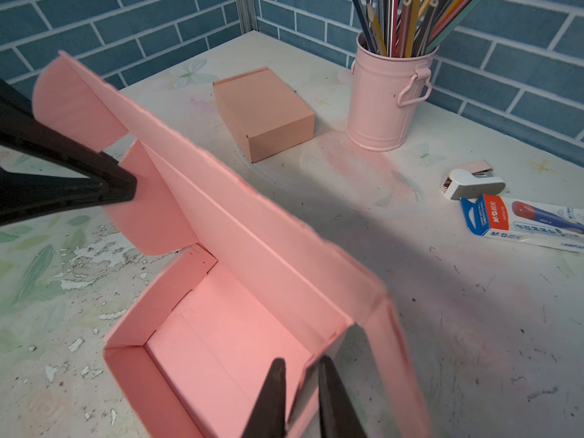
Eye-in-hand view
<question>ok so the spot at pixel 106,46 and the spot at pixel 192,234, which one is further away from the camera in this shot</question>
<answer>spot at pixel 106,46</answer>
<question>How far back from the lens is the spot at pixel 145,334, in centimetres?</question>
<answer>21.5</answer>
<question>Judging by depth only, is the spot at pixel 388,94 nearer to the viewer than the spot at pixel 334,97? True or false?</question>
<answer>true</answer>
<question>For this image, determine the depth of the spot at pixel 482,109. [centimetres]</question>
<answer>40.7</answer>
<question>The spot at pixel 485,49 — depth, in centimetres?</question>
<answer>36.5</answer>
